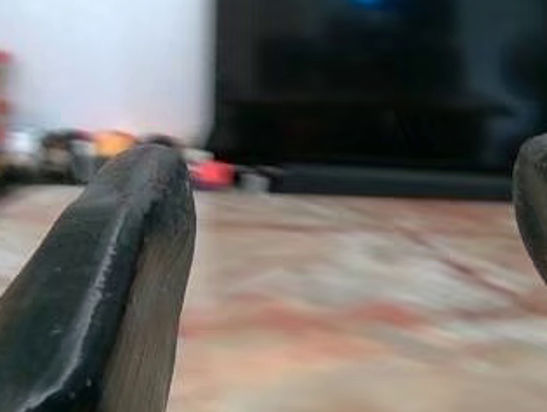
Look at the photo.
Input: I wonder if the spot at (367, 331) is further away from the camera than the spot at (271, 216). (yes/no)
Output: no
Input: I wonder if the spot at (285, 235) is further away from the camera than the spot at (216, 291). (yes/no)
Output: yes
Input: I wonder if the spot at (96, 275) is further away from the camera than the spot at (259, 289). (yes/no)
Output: no
